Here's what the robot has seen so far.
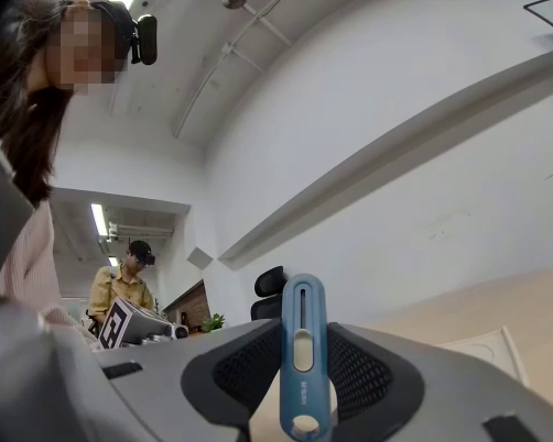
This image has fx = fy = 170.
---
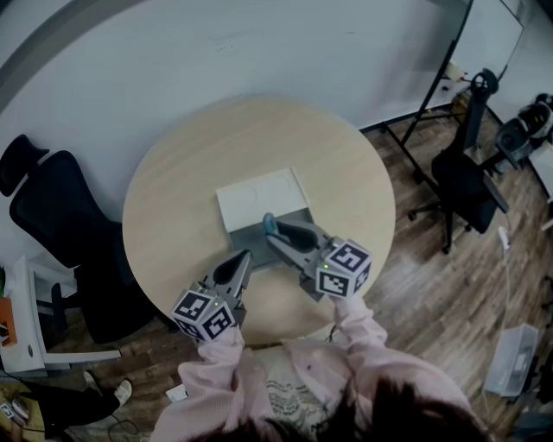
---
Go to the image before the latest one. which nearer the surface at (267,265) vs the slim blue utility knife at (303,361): the slim blue utility knife at (303,361)
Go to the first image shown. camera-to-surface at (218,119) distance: 1859 millimetres
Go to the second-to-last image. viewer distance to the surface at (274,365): 88 millimetres
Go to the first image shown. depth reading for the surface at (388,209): 674 millimetres
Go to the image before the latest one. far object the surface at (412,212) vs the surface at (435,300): the surface at (412,212)
